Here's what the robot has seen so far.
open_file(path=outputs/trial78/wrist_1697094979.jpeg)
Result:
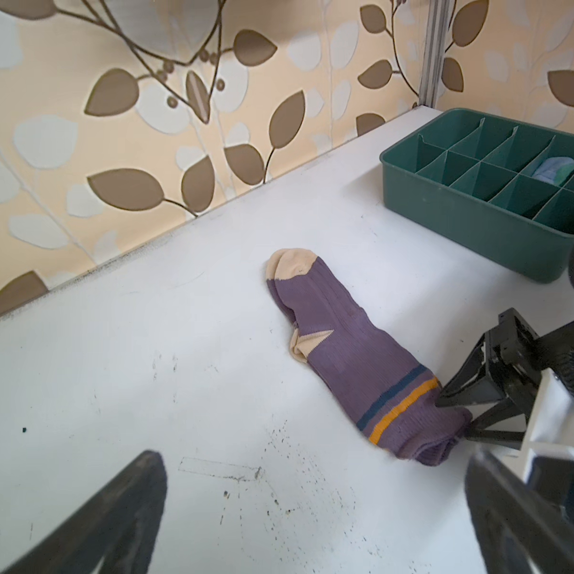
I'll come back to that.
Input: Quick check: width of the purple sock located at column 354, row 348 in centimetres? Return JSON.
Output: {"result_cm": 9.4}
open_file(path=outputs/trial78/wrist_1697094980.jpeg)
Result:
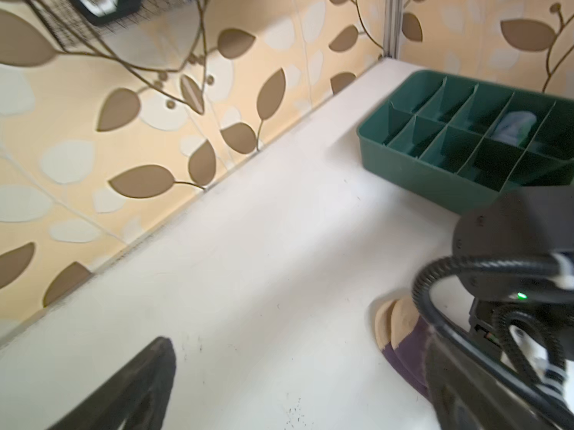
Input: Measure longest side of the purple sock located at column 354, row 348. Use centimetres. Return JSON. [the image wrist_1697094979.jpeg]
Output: {"result_cm": 32.2}
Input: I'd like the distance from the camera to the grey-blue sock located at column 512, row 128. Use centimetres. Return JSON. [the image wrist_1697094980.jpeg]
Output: {"result_cm": 42.7}
